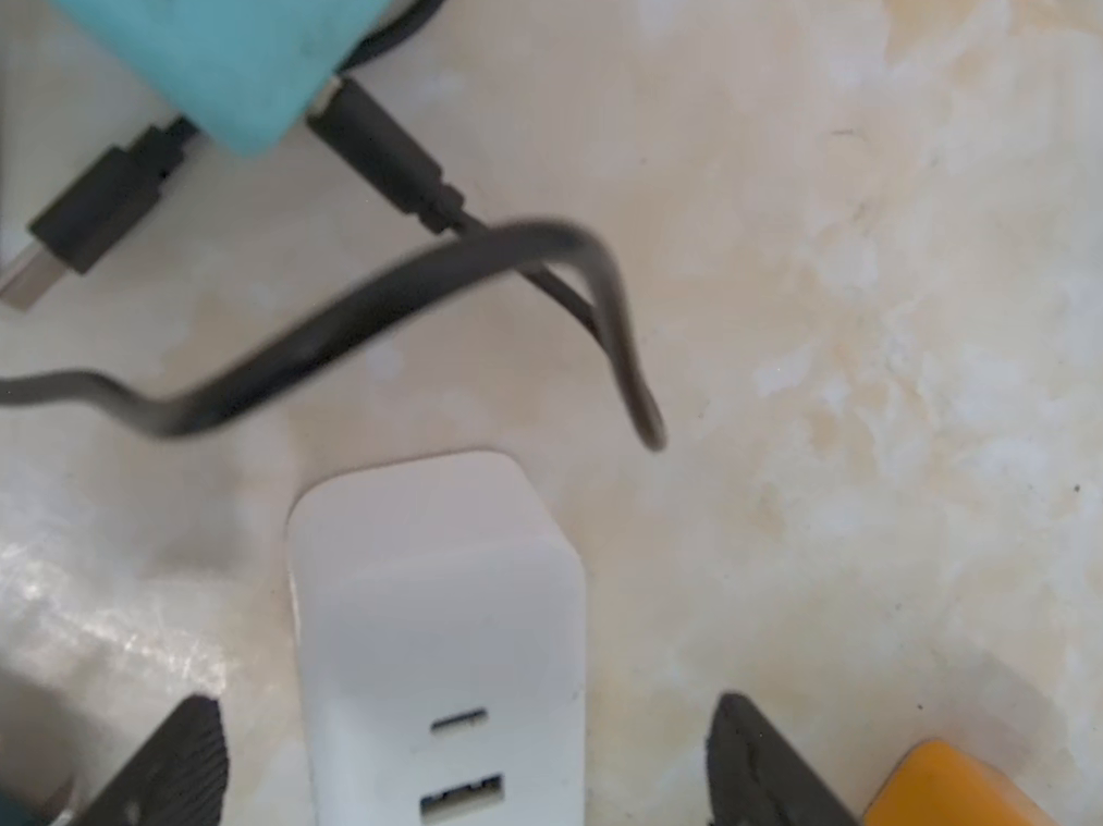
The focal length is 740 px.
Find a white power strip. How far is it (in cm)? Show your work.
Pixel: (439, 589)
Edge pixels: (308, 743), (583, 717)
Apparent size = sqrt((583 - 308)^2 + (743 - 717)^2) = 276 px
Real size ≈ 3.9 cm
Distance from the camera = focal length * real size / apparent size = 740 * 3.9 / 276 = 10.5 cm
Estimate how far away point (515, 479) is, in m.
0.115
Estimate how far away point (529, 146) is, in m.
0.111
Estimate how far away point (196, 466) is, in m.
0.108
